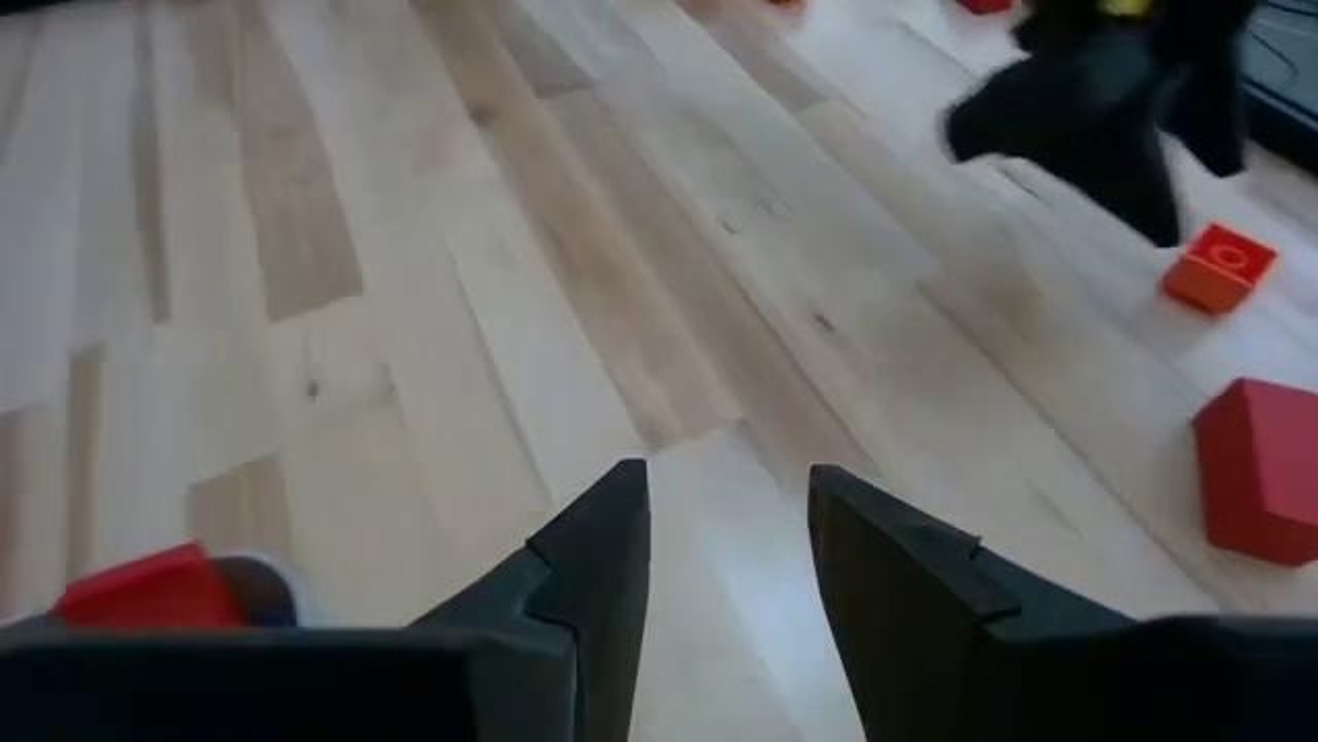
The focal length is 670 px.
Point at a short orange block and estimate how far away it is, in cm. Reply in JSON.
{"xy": [1216, 277], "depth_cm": 30.3}
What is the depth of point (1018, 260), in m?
0.34
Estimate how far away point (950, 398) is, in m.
0.29
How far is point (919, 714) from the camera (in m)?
0.07
